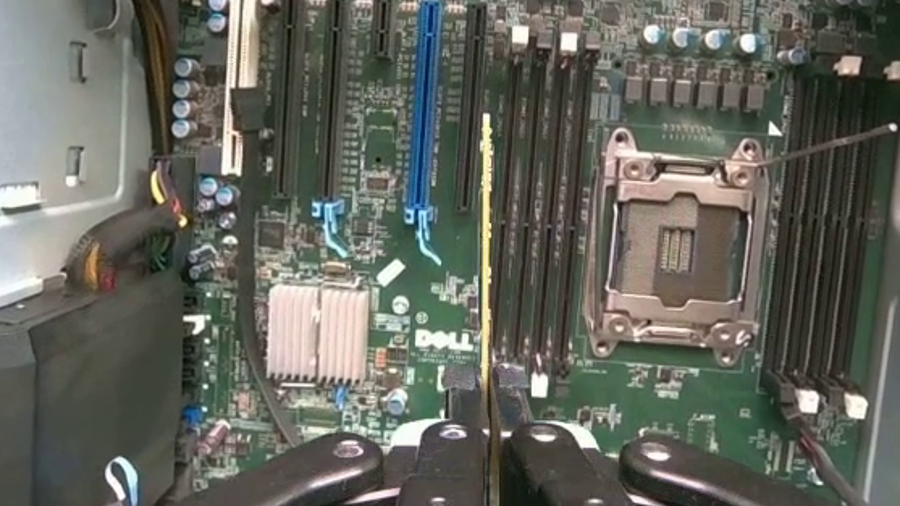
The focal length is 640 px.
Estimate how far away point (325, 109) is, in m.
0.286
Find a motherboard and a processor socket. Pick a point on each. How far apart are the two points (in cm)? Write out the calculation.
Motherboard: pixel (684, 285), depth ≈ 28.3 cm
Processor socket: pixel (676, 220), depth ≈ 28.2 cm
Difference in the image plane ≈ 2.9 cm
Depth difference = 28.3 - 28.2 = 0.1 cm
Total distance = √(difference in the image plane² + depth difference²) = √(2.9² + 0.1²) = 2.9 cm
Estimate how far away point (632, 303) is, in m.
0.283
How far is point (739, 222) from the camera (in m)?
0.281
